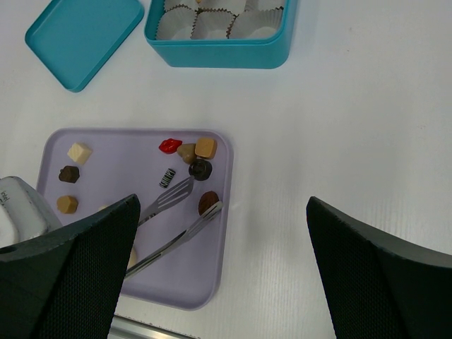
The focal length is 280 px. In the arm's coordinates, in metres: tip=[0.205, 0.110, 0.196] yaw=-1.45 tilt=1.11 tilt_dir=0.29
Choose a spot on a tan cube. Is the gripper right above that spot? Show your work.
Tan cube: at (206, 145)
Spot straight below the gripper: (274, 215)
Offset right in the image ~ -0.081 m
Offset up in the image ~ 0.087 m
Image right, in the arm's axes = (cos(yaw), sin(yaw)) = (cos(-1.45), sin(-1.45)) = (0.121, -0.993)
Image up, in the arm's axes = (-sin(yaw), cos(yaw)) = (0.993, 0.121)
Move = offset right * image right + offset up * image up = -0.081 * (0.121, -0.993) + 0.087 * (0.993, 0.121) = (0.077, 0.091) m
Goal = tip + move = (0.205, 0.110) + (0.077, 0.091) = (0.282, 0.201) m
Distance to move = sqrt(0.077**2 + 0.091**2) = 0.119 m
Lined up (within 0.02 m)? 0.119 >= 0.02, so no
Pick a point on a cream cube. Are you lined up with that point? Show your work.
Cream cube: at (79, 152)
Spot straight below the gripper: (274, 215)
Offset right in the image ~ -0.279 m
Offset up in the image ~ 0.092 m
Image right, in the arm's axes = (cos(yaw), sin(yaw)) = (cos(-1.45), sin(-1.45)) = (0.121, -0.993)
Image up, in the arm's axes = (-sin(yaw), cos(yaw)) = (0.993, 0.121)
Move = offset right * image right + offset up * image up = -0.279 * (0.121, -0.993) + 0.092 * (0.993, 0.121) = (0.058, 0.288) m
Goal = tip + move = (0.205, 0.110) + (0.058, 0.288) = (0.263, 0.398) m
Distance to move = sqrt(0.058**2 + 0.288**2) = 0.294 m
Lined up (within 0.02 m)? 0.294 >= 0.02, so no
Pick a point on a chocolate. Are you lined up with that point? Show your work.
Chocolate: at (200, 169)
Spot straight below the gripper: (274, 215)
Offset right in the image ~ -0.088 m
Offset up in the image ~ 0.057 m
Image right, in the arm's axes = (cos(yaw), sin(yaw)) = (cos(-1.45), sin(-1.45)) = (0.121, -0.993)
Image up, in the arm's axes = (-sin(yaw), cos(yaw)) = (0.993, 0.121)
Move = offset right * image right + offset up * image up = -0.088 * (0.121, -0.993) + 0.057 * (0.993, 0.121) = (0.046, 0.094) m
Goal = tip + move = (0.205, 0.110) + (0.046, 0.094) = (0.251, 0.204) m
Distance to move = sqrt(0.046**2 + 0.094**2) = 0.105 m
Lined up (within 0.02 m)? 0.105 >= 0.02, so no
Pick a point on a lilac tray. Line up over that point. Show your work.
Lilac tray: at (126, 165)
Spot straight below the gripper: (274, 215)
Offset right in the image ~ -0.208 m
Offset up in the image ~ 0.071 m
Image right, in the arm's axes = (cos(yaw), sin(yaw)) = (cos(-1.45), sin(-1.45)) = (0.121, -0.993)
Image up, in the arm's axes = (-sin(yaw), cos(yaw)) = (0.993, 0.121)
Move = offset right * image right + offset up * image up = -0.208 * (0.121, -0.993) + 0.071 * (0.993, 0.121) = (0.045, 0.215) m
Goal = tip + move = (0.205, 0.110) + (0.045, 0.215) = (0.250, 0.325) m
Distance to move = sqrt(0.045**2 + 0.215**2) = 0.220 m
Lined up before the move (within 0.02 m)? 0.220 >= 0.02, so no
